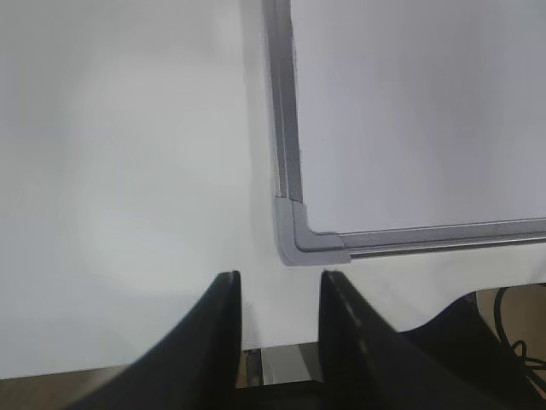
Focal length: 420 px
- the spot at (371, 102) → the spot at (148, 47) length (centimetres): 16.4
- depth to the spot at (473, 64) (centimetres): 31.7
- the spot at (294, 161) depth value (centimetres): 30.8
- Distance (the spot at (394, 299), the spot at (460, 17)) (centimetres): 21.7
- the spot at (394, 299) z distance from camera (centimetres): 32.7
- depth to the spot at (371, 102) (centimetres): 31.1
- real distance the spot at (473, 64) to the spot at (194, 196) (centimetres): 23.0
